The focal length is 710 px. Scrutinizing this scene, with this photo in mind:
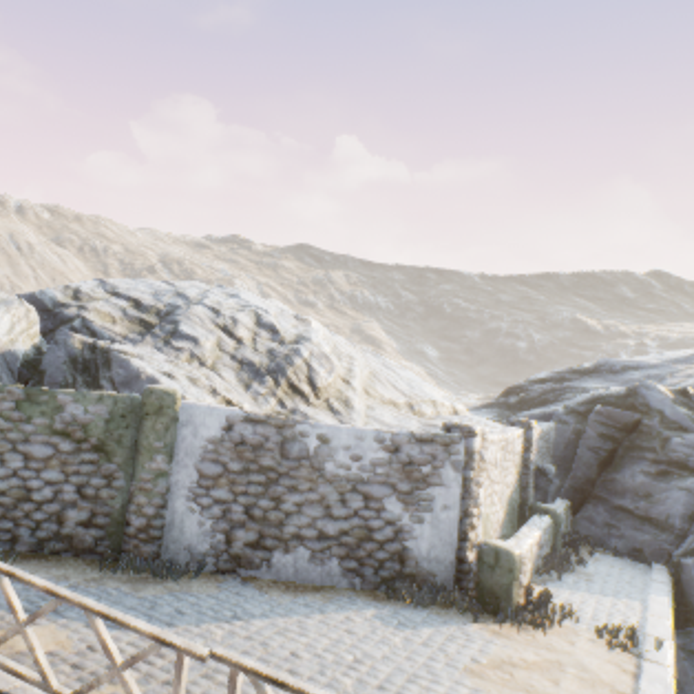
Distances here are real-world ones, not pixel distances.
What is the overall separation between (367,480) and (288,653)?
416cm

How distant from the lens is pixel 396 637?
39.1 ft

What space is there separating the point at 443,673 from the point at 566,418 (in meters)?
16.0

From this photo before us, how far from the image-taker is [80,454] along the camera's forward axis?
12801 mm

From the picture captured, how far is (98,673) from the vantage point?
8736 mm

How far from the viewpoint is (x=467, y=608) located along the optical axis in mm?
13631

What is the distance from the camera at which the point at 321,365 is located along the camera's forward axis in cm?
2274

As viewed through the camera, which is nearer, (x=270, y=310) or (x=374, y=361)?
(x=270, y=310)

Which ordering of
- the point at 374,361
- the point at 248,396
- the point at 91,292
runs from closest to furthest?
the point at 248,396 → the point at 91,292 → the point at 374,361

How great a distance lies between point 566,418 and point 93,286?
16603 millimetres

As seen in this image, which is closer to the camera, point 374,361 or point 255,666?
point 255,666

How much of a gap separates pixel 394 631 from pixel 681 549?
10.6 metres

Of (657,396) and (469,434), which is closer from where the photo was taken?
(469,434)

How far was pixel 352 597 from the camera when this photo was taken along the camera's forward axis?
1345cm

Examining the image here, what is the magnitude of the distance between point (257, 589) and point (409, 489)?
3.41 m

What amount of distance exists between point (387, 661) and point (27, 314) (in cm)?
1217

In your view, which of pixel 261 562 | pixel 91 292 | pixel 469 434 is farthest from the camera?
pixel 91 292

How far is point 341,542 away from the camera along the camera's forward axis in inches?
549

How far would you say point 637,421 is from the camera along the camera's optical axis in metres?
22.9

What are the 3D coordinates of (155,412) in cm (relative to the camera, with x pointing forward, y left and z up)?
(1297, 361, -120)

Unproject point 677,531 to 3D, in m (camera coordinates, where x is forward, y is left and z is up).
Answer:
(20.31, -8.01, -4.46)

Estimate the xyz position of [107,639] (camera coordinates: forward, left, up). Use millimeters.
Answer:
(7463, 2550, -3042)

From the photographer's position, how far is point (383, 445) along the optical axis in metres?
14.1
